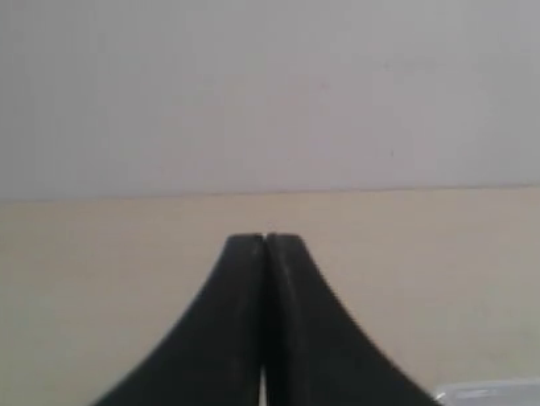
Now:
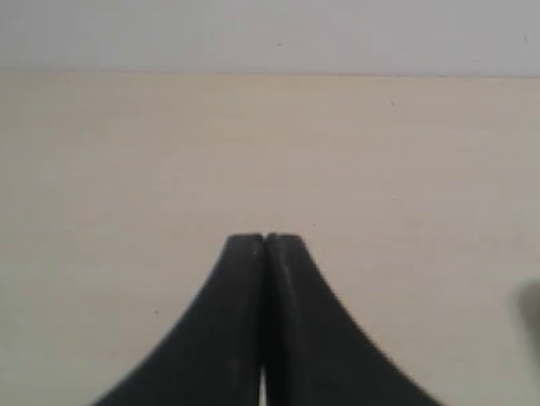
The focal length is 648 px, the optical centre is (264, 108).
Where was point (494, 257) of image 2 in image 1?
hidden
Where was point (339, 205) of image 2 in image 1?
hidden
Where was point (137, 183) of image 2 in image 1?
[10, 334]
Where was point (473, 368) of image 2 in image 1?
out of view
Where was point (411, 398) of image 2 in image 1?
on the gripper
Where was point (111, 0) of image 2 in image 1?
out of view
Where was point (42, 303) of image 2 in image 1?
out of view
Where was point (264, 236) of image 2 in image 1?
on the gripper
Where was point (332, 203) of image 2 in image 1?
hidden
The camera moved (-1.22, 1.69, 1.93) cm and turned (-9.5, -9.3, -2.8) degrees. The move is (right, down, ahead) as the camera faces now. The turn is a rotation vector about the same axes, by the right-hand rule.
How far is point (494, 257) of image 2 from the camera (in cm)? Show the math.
Match in image 1: hidden, so can't triangulate
Depth by eye ≈ 43.1 cm
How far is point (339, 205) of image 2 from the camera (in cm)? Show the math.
Match in image 1: hidden, so can't triangulate
Depth by eye ≈ 48.5 cm
